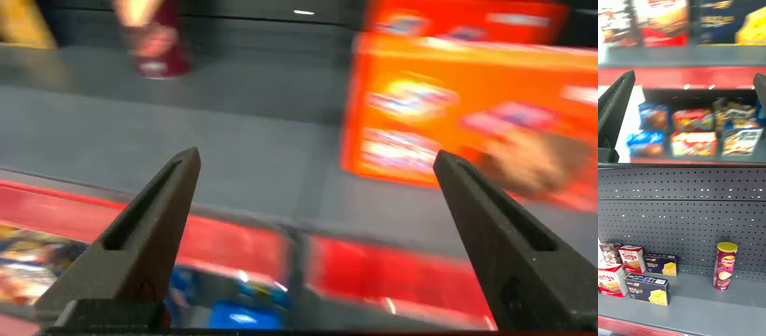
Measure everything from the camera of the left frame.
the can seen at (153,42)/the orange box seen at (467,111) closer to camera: orange box
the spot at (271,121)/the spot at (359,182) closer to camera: spot at (359,182)
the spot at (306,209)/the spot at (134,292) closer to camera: spot at (134,292)
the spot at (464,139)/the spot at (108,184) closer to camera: spot at (464,139)
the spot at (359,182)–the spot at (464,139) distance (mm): 78
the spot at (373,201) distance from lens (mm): 220
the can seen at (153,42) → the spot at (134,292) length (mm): 353
